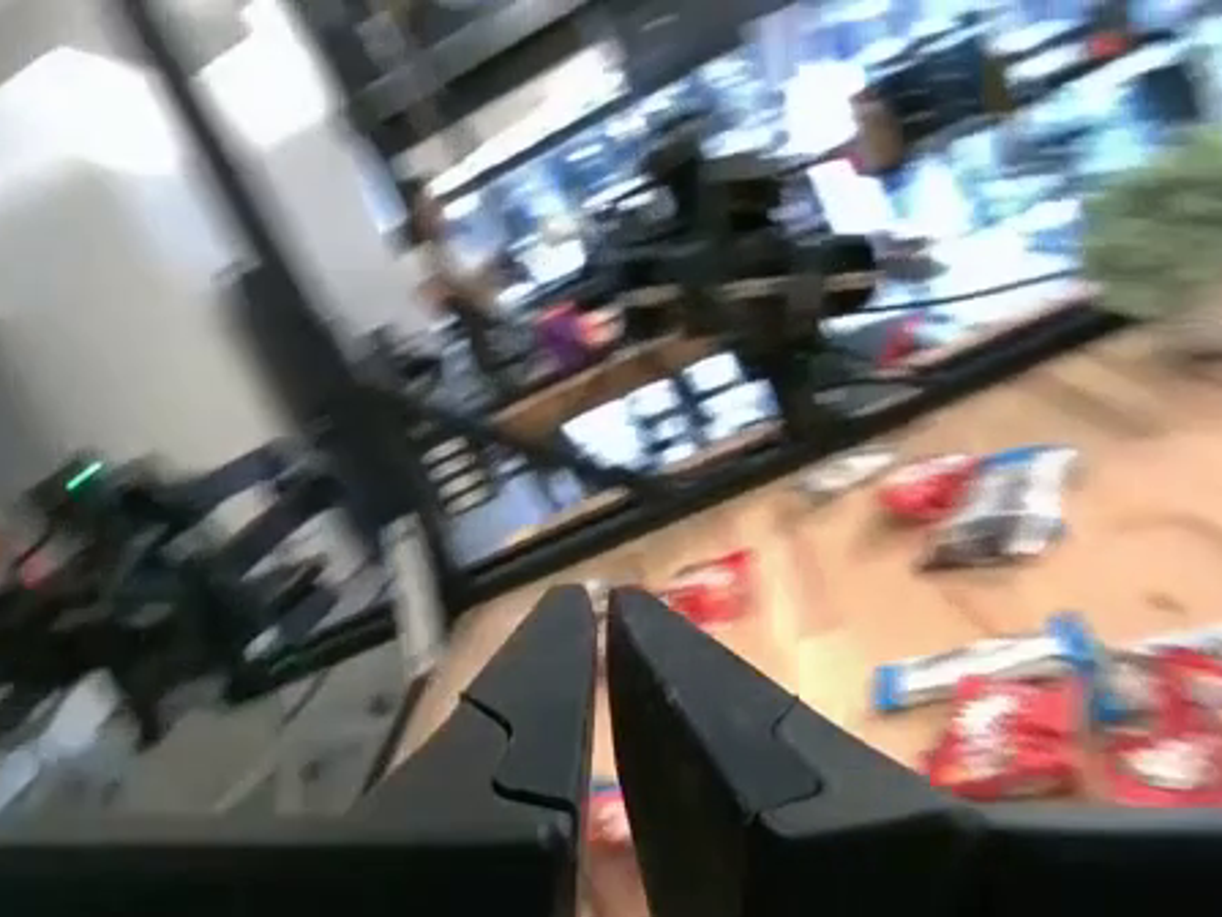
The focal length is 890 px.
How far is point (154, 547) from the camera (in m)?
0.834
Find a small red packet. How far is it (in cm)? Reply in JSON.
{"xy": [1002, 754], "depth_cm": 32.7}
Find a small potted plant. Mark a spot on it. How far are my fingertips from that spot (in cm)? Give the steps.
Where the fingertips would meet: at (619, 637), depth ≈ 10.9 cm
Small potted plant: at (1206, 222), depth ≈ 53.2 cm
Ahead = object depth − fingertip depth = 53.2 − 10.9 = 42.3 cm
Right of the fingertips ≈ 39.8 cm
Down from the fingertips ≈ -17.8 cm
Straight-line distance = √(ahead² + right² + down²) = √(42.3² + 39.8² + (-17.8)²) = 60.7 cm
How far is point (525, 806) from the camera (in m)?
0.059
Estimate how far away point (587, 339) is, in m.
2.024
